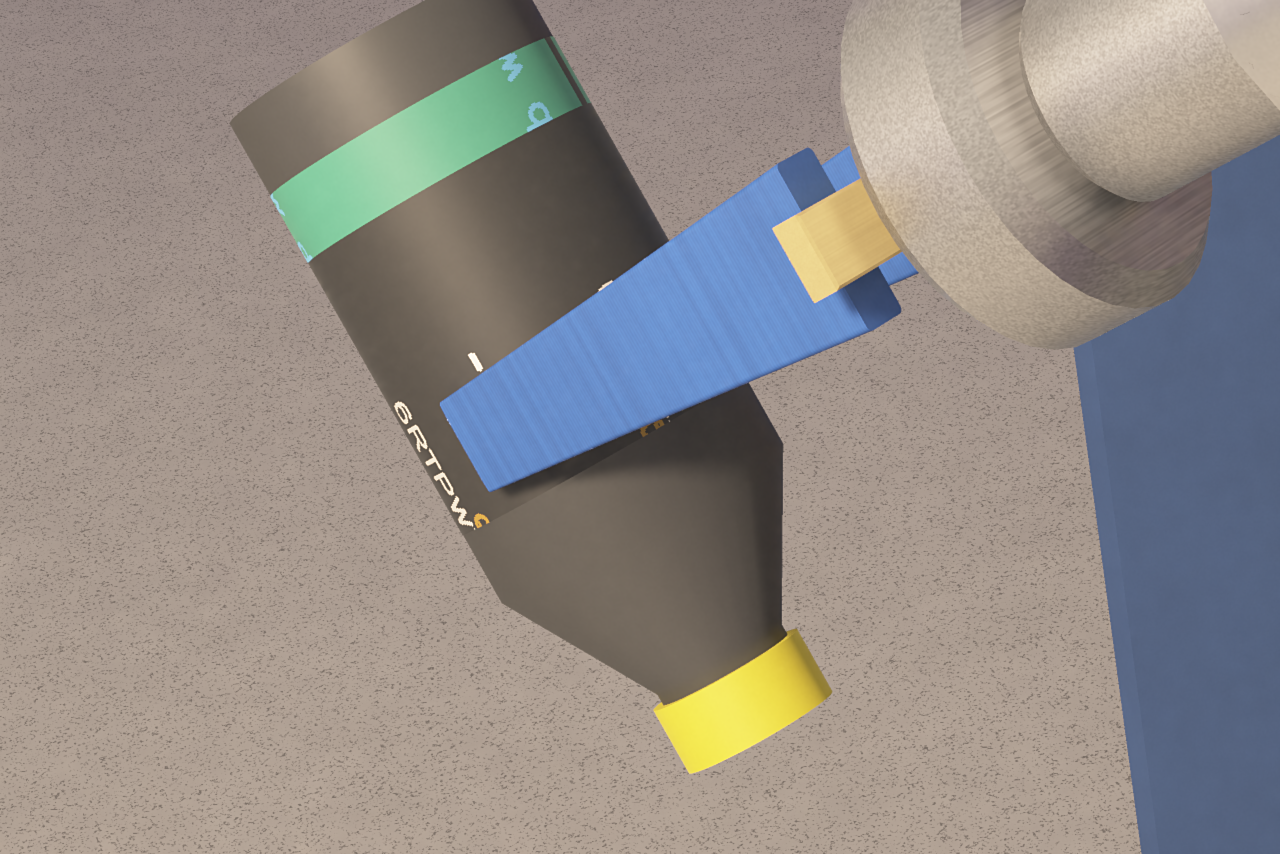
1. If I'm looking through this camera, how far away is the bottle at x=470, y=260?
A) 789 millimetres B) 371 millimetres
A
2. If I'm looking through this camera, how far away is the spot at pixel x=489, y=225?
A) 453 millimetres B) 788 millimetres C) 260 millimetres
B
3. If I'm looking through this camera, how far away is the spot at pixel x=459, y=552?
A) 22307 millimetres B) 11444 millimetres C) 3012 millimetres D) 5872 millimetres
C
